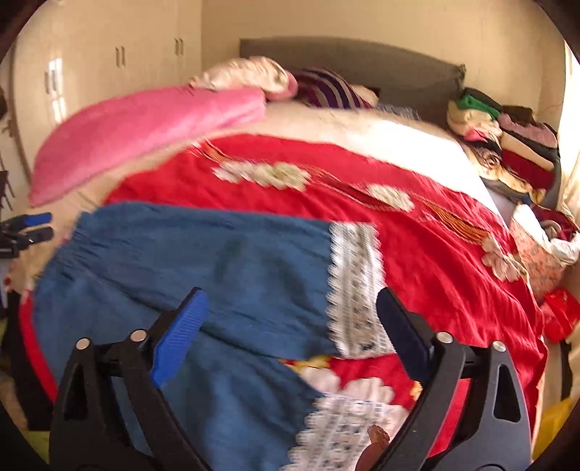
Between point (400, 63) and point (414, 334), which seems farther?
point (400, 63)

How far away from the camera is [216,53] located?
77.71 inches

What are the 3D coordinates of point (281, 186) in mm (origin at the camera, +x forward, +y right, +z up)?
(405, -14, 83)

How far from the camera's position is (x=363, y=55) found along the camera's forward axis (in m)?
1.38

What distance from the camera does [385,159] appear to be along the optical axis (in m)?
0.57

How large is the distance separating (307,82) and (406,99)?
845 millimetres

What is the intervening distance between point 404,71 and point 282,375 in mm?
2070

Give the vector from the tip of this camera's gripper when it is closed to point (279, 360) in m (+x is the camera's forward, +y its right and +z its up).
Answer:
(0.043, -0.010, -0.076)

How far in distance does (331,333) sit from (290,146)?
503 millimetres

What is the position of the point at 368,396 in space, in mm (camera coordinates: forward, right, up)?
(151, 71, -147)

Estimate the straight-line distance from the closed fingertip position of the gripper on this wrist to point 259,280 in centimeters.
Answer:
12.5

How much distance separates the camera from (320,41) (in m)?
1.44

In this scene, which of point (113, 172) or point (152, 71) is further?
point (152, 71)

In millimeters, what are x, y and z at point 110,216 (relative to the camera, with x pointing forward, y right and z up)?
(288, -303, 26)

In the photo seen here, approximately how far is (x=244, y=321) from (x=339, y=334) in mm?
92

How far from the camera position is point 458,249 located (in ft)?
0.91

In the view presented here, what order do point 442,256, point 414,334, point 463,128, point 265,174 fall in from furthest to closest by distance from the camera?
point 463,128 > point 265,174 > point 442,256 > point 414,334

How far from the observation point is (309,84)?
1295 mm

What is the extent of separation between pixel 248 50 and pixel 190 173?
2.18 m

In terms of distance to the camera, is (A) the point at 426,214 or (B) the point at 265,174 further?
(B) the point at 265,174

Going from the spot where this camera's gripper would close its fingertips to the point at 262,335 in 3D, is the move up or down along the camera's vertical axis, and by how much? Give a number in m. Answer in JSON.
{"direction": "down", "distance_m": 0.058}

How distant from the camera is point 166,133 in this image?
0.62 m

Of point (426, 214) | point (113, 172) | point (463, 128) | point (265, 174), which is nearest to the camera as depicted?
point (426, 214)

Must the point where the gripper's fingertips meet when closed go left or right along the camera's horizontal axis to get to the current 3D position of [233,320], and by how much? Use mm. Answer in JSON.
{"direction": "left", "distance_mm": 54}

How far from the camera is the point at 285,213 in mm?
347

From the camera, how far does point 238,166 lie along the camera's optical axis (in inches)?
18.79

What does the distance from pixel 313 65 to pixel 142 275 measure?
2099 millimetres
